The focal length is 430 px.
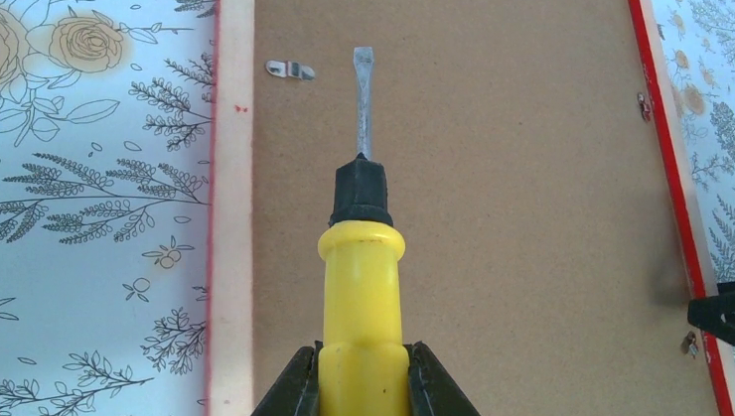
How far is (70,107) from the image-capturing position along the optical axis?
17.0 centimetres

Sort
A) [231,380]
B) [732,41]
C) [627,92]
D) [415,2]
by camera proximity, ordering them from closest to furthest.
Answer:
[231,380] < [415,2] < [627,92] < [732,41]

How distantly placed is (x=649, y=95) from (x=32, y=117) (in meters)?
0.399

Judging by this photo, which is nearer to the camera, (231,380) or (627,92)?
(231,380)

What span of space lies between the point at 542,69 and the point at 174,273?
0.258 metres

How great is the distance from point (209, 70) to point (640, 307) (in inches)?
11.51

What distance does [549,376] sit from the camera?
0.764 ft

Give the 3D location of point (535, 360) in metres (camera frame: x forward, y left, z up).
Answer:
(0.230, -0.090, -0.082)

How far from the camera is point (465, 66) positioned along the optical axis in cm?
25.8

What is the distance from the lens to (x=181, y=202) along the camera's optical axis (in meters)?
0.181

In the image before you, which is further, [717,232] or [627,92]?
[717,232]

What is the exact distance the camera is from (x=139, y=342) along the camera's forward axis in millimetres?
162

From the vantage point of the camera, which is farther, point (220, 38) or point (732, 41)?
point (732, 41)

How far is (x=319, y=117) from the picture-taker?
211 mm

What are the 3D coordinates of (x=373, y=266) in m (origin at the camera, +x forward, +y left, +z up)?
(0.087, -0.001, -0.012)

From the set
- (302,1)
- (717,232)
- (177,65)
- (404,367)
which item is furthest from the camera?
(717,232)

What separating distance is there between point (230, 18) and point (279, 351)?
0.157m

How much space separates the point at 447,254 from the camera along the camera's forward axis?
22.0cm

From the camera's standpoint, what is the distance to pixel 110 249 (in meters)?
0.165

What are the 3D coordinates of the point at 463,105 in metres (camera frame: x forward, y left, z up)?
(0.249, -0.055, 0.059)

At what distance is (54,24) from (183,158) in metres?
0.076

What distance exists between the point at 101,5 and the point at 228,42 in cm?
5.5

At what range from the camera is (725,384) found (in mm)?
295
